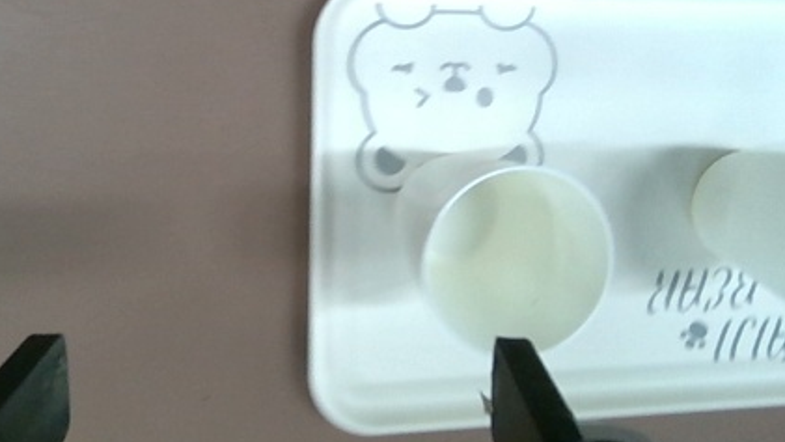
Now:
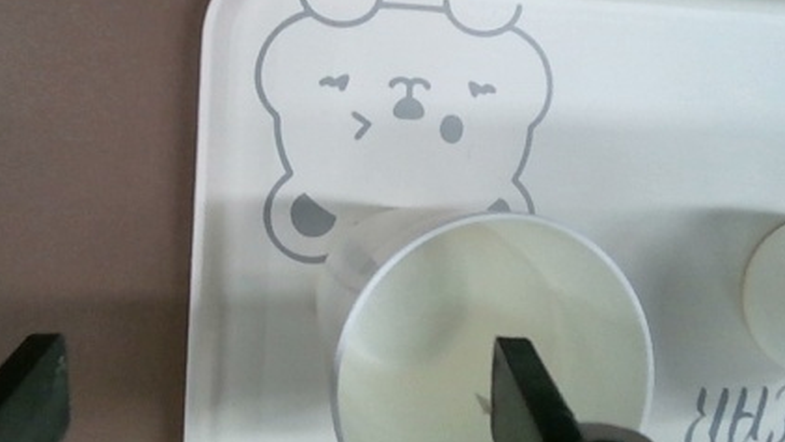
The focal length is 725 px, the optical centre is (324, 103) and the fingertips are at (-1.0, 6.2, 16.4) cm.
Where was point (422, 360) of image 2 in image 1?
[467, 254]
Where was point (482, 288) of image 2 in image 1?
[506, 209]
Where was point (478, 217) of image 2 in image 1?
[503, 169]
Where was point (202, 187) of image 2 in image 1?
[316, 145]
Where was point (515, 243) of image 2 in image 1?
[528, 184]
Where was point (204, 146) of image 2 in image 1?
[317, 117]
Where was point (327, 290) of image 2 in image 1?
[401, 210]
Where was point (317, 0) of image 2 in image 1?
[390, 11]
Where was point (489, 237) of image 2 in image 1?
[511, 180]
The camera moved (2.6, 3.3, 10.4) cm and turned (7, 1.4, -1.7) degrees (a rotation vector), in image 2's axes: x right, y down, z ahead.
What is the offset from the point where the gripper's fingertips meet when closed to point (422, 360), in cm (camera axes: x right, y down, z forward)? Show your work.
In image 1: (467, 254)
Lens distortion: small
With the camera's turn undone = (467, 254) rotated by (-7, -1.4, 1.7) degrees = (447, 352)
Parallax in x = 447 - 422 = 25 px
Pixels from centre = 447 - 324 = 123 px
Depth = (focal length · move right - pixels from centre · move ahead) / parallax = (725 · 2.6 - 123 · 10.4) / 25 = (1885 - 1279.2) / 25 = 605.8 / 25 = 24.2 cm
Right of the camera = (x - centre x) · depth / focal length = (422 - 324) · 24.2 / 725 = 3.3 cm
Down from the camera = (y - centre y) · depth / focal length = (360 - 103) · 24.2 / 725 = 8.6 cm
Offset = (right, down, depth) - fingertips = (3.3, 8.6, 24.2) - (-1.0, 6.2, 16.4) = (4.3, 2.4, 7.8) cm
Between the fingers? no
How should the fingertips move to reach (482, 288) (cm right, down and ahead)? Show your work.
In image 1: (506, 209)
Lens distortion: small, but the shift is too small to rely on once the turn is undone
Depth by eye ≈ 24.0 cm
Right of the camera = (x - centre x) · depth / focal length = (482 - 324) · 24.0 / 725 = 5.2 cm
Down from the camera = (y - centre y) · depth / focal length = (288 - 103) · 24.0 / 725 = 6.1 cm
Offset = (right, down, depth) - fingertips = (5.2, 6.1, 24.0) - (-1.0, 6.2, 16.4) = (6.2, -0.1, 7.6) cm
Between the fingers? no
